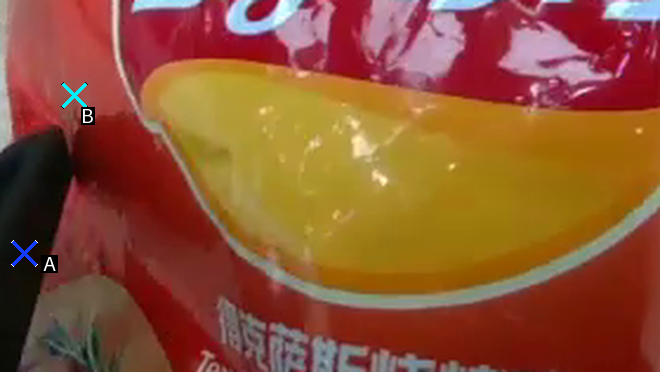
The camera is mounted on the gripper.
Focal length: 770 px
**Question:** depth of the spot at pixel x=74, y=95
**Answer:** 0.110 m

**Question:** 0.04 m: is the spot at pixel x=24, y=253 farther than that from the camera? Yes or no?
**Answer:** Yes

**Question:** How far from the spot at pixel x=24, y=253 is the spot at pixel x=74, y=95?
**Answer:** 0.024 m

